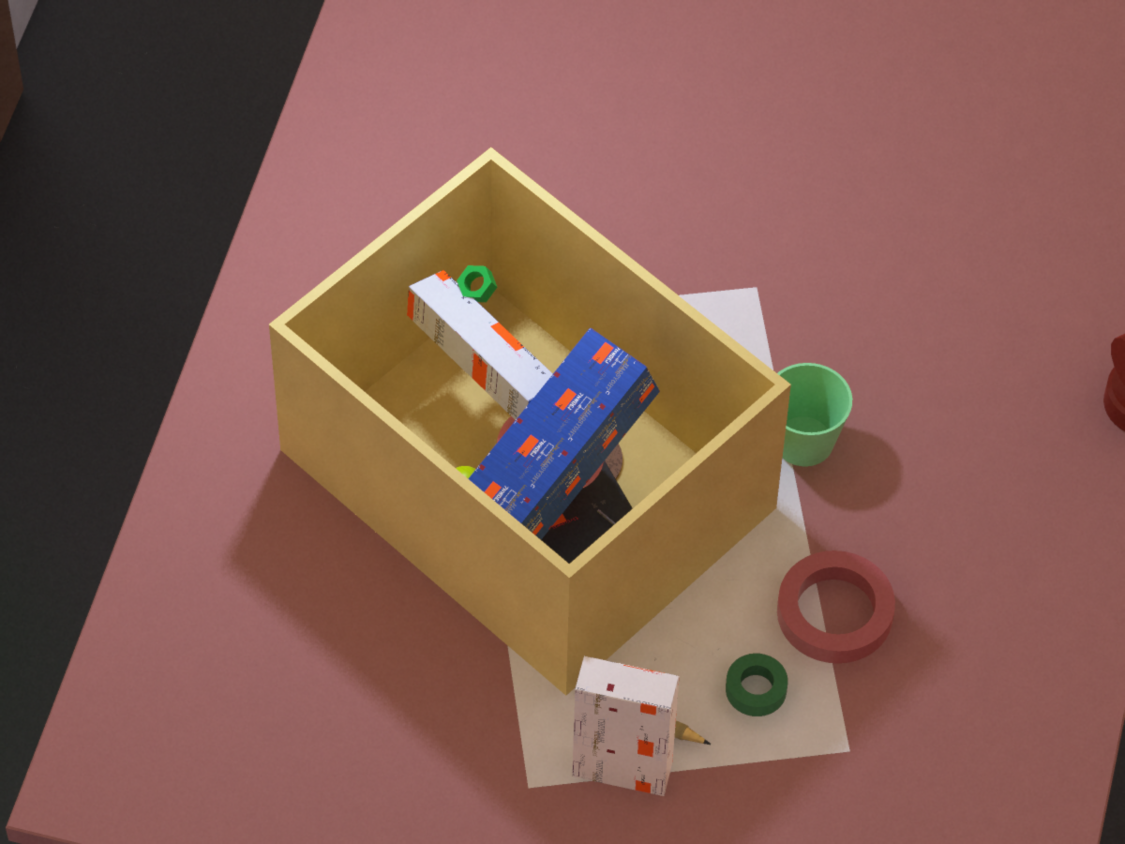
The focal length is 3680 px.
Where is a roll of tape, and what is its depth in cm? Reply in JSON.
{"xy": [830, 642], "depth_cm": 355.1}
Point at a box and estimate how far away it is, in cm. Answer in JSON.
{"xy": [476, 342], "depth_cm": 356.0}
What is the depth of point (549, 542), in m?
3.585
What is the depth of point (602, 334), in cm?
368.2
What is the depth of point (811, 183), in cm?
388.6
